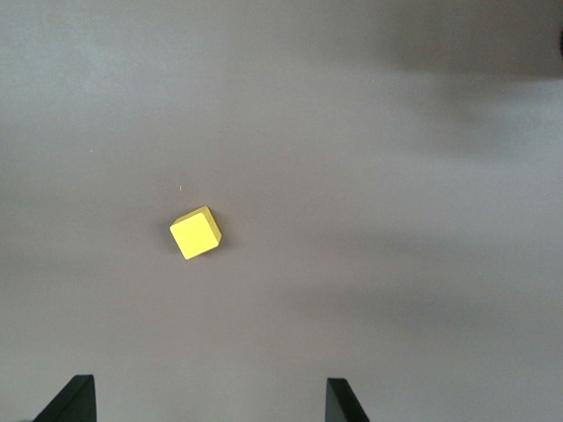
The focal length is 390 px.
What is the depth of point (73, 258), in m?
0.583
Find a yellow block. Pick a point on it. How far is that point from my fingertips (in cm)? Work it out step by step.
Where the fingertips would meet: pixel (214, 387), depth ≈ 16.4 cm
Yellow block: pixel (195, 232), depth ≈ 51.0 cm
Forward = object depth - fingertip depth = 51.0 - 16.4 = 34.6 cm
Right of the fingertips ≈ -4.7 cm
Down from the fingertips ≈ -7.6 cm
Straight-line distance = √(forward² + right² + down²) = √(34.6² + (-4.7)² + (-7.6)²) = 35.7 cm
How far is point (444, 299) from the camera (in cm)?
57.7
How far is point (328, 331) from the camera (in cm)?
59.8
